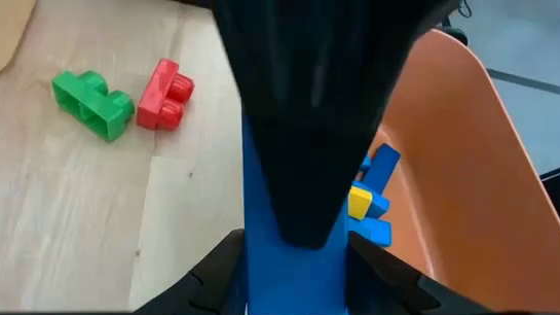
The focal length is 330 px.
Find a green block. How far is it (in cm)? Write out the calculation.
Pixel: (102, 109)
Opposite edges: (78, 118), (105, 82)
Size in pixels = √((105 - 78)² + (118 - 82)²) = 45 px
Actual size ≈ 4.1 cm
Depth = focal length · actual size / size in pixels = 330 · 4.1 / 45 = 30.1 cm
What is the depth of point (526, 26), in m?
2.091
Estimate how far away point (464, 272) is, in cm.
31.1
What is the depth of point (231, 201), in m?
0.314
